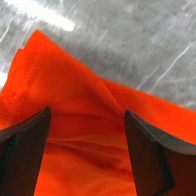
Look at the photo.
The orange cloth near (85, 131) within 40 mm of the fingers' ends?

Yes.

